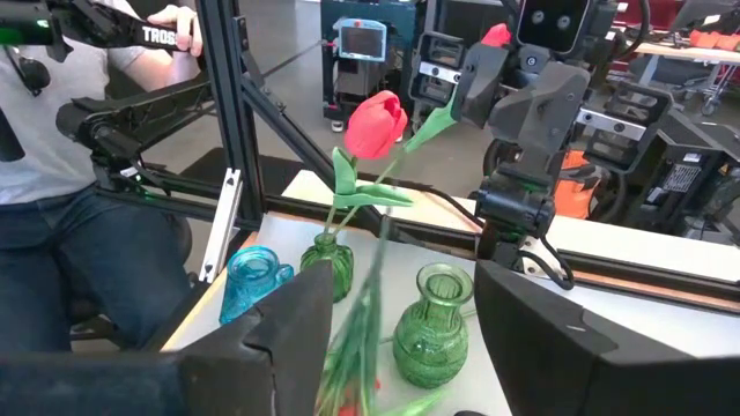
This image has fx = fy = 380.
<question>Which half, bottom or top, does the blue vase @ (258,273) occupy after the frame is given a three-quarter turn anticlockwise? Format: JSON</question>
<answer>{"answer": "top"}</answer>
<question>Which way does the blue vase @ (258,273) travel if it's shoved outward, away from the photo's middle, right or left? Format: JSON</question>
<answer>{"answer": "left"}</answer>
